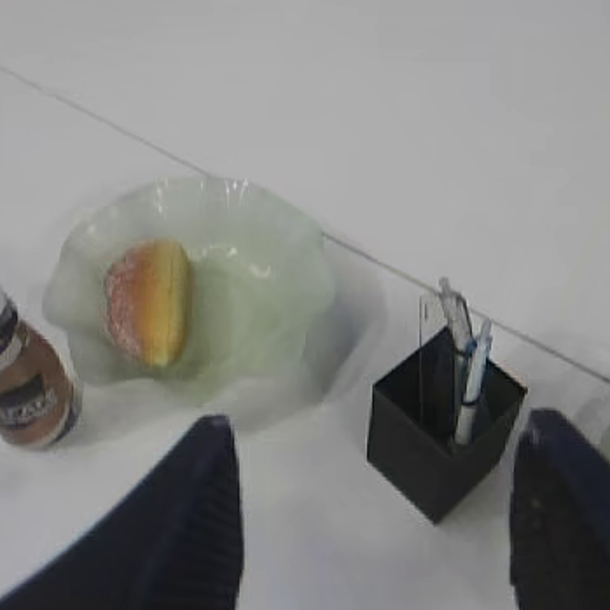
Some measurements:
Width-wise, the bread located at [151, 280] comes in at 5.8cm.
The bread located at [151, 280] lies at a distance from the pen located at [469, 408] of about 26.2cm.
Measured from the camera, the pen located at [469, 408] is 57.1cm away.
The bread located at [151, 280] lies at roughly 65.4cm from the camera.
